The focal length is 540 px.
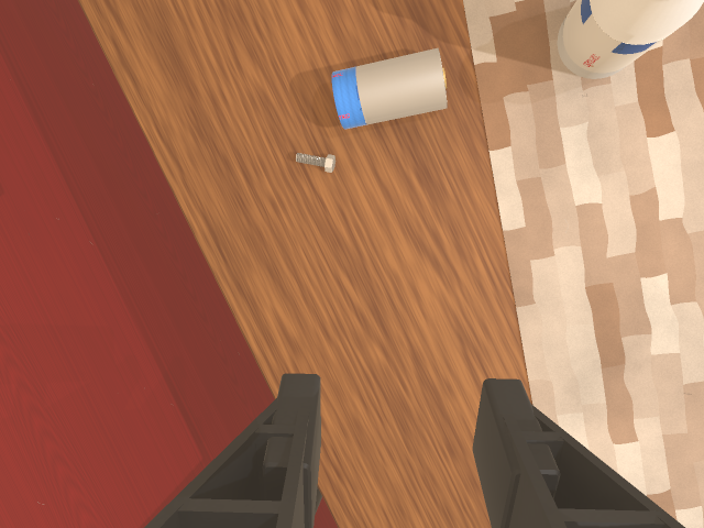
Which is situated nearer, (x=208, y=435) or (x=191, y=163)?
(x=191, y=163)

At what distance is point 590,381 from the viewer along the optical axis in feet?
1.063

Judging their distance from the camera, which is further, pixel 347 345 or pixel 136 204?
pixel 136 204

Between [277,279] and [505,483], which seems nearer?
[505,483]

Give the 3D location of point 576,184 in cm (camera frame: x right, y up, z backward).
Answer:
(13.1, 4.6, -31.2)

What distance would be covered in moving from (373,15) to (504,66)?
83 millimetres

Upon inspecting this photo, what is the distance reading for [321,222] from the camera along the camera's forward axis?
34.1cm

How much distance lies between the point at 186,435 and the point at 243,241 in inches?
15.48

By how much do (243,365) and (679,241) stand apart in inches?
26.90

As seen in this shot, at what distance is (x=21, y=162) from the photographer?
59.2 centimetres

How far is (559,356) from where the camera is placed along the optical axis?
0.325 m

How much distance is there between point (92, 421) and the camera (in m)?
0.525

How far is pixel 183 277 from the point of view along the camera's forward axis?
80.5 cm

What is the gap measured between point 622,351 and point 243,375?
0.634m

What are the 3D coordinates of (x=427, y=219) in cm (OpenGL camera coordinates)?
(4.6, 2.7, -33.0)

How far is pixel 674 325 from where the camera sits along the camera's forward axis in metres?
0.312

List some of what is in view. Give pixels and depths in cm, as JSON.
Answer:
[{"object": "battery", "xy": [389, 89], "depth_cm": 29.3}, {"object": "bottle", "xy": [617, 32], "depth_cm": 23.0}, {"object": "bolt", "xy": [317, 161], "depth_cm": 32.9}]

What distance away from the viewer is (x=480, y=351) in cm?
33.4
